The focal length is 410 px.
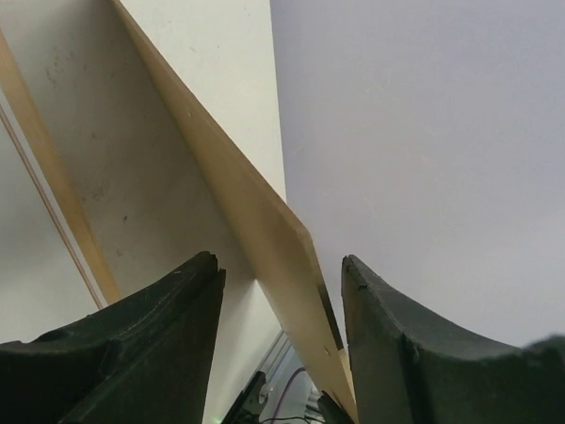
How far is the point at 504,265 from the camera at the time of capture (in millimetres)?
607

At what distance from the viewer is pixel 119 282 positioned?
0.347 meters

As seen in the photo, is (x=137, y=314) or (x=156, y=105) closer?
(x=137, y=314)

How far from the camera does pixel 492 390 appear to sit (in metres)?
0.041

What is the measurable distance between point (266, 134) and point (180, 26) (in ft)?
0.671

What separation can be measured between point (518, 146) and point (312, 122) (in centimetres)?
29.0

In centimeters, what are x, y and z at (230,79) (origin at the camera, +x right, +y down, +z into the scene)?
(-5.9, -15.0, 46.5)

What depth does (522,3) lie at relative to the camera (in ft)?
1.519

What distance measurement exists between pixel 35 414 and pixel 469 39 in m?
0.573

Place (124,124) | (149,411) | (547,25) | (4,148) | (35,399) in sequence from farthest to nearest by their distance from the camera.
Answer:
1. (547,25)
2. (124,124)
3. (4,148)
4. (149,411)
5. (35,399)

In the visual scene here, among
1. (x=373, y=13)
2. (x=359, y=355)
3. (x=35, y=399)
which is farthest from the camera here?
(x=373, y=13)

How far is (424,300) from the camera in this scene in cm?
69.1

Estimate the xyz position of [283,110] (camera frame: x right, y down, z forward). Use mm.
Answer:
(2, -158, 639)

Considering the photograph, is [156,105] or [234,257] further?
[234,257]

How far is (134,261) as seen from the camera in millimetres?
362

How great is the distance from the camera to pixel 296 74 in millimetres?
608

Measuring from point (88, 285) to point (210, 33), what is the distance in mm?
274

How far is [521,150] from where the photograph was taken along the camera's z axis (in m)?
0.530

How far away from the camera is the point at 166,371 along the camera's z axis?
0.291 ft

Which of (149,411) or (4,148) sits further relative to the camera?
(4,148)

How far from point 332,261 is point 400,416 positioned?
2.216 feet

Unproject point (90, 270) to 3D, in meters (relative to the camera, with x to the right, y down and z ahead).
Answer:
(-0.150, 0.046, 0.320)

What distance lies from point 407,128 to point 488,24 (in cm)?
15.9
